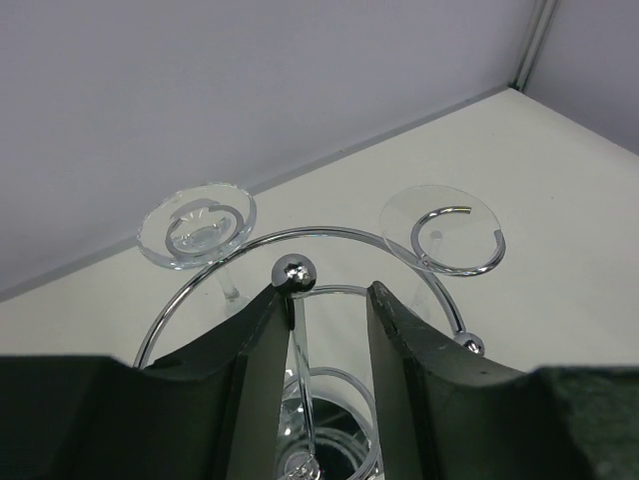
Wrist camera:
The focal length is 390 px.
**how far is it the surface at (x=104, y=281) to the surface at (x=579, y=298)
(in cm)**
58.2 centimetres

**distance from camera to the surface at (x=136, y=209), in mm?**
536 millimetres

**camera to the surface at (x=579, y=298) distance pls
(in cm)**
45.5 centimetres

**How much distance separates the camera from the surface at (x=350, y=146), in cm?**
66.6 centimetres

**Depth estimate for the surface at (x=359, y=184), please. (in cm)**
59.4 centimetres

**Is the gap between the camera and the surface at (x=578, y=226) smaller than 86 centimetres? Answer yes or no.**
Yes

